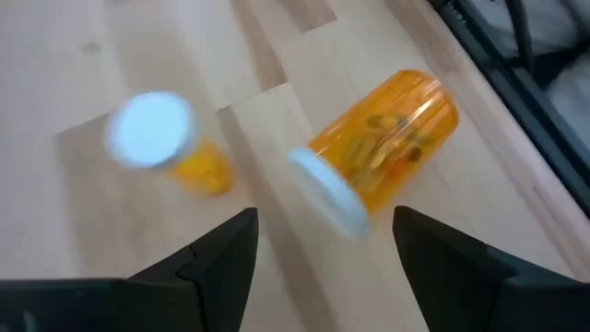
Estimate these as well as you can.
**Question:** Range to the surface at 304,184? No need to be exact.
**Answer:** approx. 15 centimetres

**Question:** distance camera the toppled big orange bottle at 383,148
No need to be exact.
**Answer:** approx. 11 centimetres

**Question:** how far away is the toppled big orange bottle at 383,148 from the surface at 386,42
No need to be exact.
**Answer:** approx. 9 centimetres

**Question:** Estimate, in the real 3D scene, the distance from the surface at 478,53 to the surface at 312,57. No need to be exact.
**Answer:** approx. 9 centimetres

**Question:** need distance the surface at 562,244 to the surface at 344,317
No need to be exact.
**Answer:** approx. 11 centimetres

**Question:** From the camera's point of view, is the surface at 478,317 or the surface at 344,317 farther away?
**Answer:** the surface at 344,317

